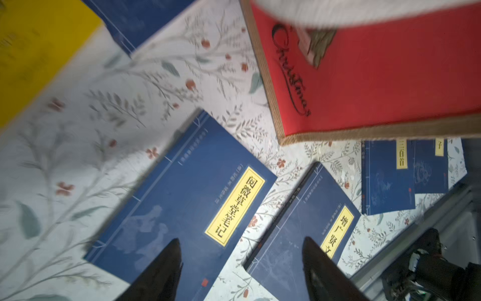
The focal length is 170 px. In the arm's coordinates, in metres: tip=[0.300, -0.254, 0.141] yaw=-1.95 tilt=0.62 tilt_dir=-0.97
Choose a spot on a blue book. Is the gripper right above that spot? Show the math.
Blue book: pixel (196, 202)
Where the gripper would land: (205, 199)
Error right in the picture ≈ -0.010 m
Error up in the picture ≈ -0.003 m
Picture right, in the arm's axes = (cos(yaw), sin(yaw)) = (cos(-1.95), sin(-1.95)) = (-0.370, -0.929)
Picture up, in the arm's axes = (-sin(yaw), cos(yaw)) = (0.929, -0.370)
Move = error right × picture right + error up × picture up = -0.010 × (-0.370, -0.929) + (-0.003) × (0.929, -0.370) = (0.001, 0.010) m
New position = tip + move = (0.300, -0.254) + (0.001, 0.010) = (0.301, -0.244) m
Length of the move = √(0.001² + 0.010²) = 0.010 m
Lined up (within 0.02 m)? 0.010 < 0.02, so yes
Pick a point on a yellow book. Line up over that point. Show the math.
Yellow book: pixel (45, 28)
Where the gripper would land: (205, 199)
Error right in the picture ≈ -0.138 m
Error up in the picture ≈ 0.151 m
Picture right, in the arm's axes = (cos(yaw), sin(yaw)) = (cos(-1.95), sin(-1.95)) = (-0.370, -0.929)
Picture up, in the arm's axes = (-sin(yaw), cos(yaw)) = (0.929, -0.370)
Move = error right × picture right + error up × picture up = -0.138 × (-0.370, -0.929) + 0.151 × (0.929, -0.370) = (0.191, 0.072) m
New position = tip + move = (0.300, -0.254) + (0.191, 0.072) = (0.491, -0.182) m
Length of the move = √(0.191² + 0.072²) = 0.204 m
Lined up to begin with (within 0.02 m)? 0.204 ≥ 0.02, so no
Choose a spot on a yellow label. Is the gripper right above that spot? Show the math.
Yellow label: pixel (226, 221)
Where the gripper would land: (205, 199)
Error right in the picture ≈ 0.026 m
Error up in the picture ≈ -0.027 m
Picture right, in the arm's axes = (cos(yaw), sin(yaw)) = (cos(-1.95), sin(-1.95)) = (-0.370, -0.929)
Picture up, in the arm's axes = (-sin(yaw), cos(yaw)) = (0.929, -0.370)
Move = error right × picture right + error up × picture up = 0.026 × (-0.370, -0.929) + (-0.027) × (0.929, -0.370) = (-0.035, -0.014) m
New position = tip + move = (0.300, -0.254) + (-0.035, -0.014) = (0.265, -0.268) m
Length of the move = √((-0.035)² + (-0.014)²) = 0.038 m
Lined up (within 0.02 m)? 0.038 ≥ 0.02, so no
